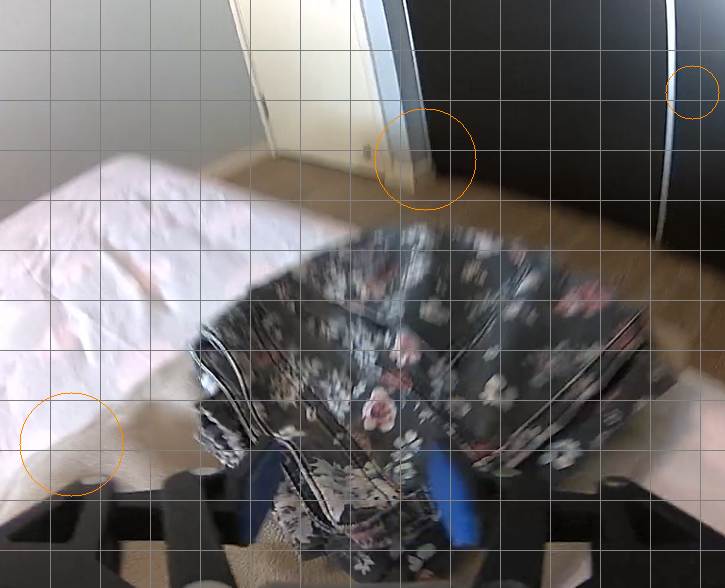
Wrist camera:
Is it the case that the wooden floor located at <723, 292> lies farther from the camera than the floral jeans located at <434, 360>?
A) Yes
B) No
A)
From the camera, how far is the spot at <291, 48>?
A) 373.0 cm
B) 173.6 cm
B)
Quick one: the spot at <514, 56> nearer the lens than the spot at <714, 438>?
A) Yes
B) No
B)
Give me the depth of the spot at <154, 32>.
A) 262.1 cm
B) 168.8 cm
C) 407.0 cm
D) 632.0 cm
B)
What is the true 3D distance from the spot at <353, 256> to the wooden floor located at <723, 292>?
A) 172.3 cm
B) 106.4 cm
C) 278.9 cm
B)
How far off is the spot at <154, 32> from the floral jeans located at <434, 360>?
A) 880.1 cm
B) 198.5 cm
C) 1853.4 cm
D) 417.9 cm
B)
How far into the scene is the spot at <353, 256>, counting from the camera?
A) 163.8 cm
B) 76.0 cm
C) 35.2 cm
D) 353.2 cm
C)
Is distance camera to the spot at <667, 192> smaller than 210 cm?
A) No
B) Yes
B)
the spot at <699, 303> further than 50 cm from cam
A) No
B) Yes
B)
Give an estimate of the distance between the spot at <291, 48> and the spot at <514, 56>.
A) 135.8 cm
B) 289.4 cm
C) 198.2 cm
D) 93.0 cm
D)
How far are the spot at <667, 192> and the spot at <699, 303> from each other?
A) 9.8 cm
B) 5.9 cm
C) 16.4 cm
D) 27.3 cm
D)
